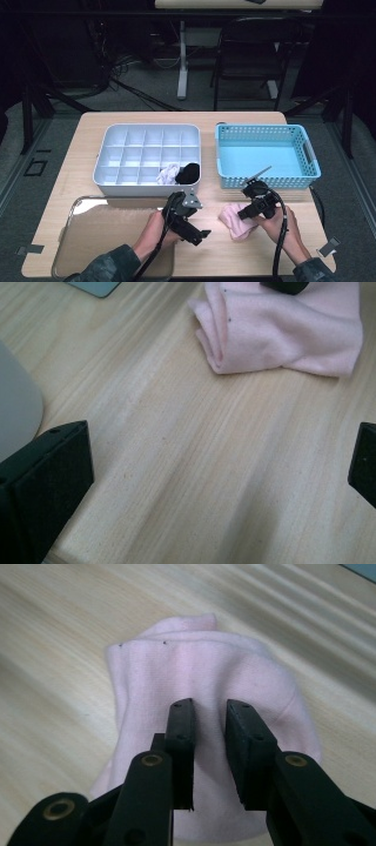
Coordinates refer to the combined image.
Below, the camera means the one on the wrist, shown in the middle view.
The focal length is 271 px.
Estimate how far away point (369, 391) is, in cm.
16.4
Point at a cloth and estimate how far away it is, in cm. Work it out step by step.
Pixel: (287, 332)
Edges: (196, 329), (361, 329)
Span in the image = 361 − 196 = 165 px
Actual span ≈ 9.8 cm
Distance = focal length × actual span / span in the image = 271 × 9.8 / 165 = 16.1 cm
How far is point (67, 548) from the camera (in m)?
0.124
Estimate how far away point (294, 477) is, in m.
0.142
